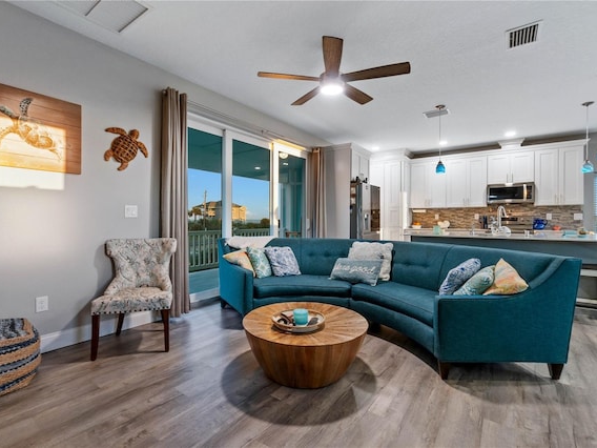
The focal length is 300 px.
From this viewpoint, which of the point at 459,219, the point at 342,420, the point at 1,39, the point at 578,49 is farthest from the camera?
the point at 459,219

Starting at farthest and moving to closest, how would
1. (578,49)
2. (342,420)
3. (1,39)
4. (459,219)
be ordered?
(459,219)
(578,49)
(1,39)
(342,420)

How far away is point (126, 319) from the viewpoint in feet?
10.1

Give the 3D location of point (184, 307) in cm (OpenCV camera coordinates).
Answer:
(-135, 98, 347)

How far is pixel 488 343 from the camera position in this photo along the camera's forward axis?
2.08m

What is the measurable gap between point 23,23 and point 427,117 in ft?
16.3

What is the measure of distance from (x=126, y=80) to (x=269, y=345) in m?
3.04

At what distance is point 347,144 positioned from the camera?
18.7ft

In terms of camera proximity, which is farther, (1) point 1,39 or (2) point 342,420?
(1) point 1,39

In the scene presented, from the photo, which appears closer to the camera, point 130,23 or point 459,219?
point 130,23

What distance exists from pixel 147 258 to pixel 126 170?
94 cm

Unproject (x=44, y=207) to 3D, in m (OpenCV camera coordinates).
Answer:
(-2.20, -0.14, 2.54)

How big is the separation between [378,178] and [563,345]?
553 cm

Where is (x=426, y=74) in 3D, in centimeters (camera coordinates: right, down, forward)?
(147, -173, 342)

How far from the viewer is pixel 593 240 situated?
3.44 meters

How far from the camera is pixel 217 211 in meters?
4.26

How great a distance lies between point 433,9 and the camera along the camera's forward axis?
2.39 metres

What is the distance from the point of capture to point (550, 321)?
2027 mm

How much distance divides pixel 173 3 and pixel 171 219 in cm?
201

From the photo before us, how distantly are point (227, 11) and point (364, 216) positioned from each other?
423 centimetres

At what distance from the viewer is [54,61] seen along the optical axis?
8.53 ft

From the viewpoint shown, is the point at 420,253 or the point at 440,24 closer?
the point at 440,24

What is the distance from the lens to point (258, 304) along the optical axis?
10.1 feet
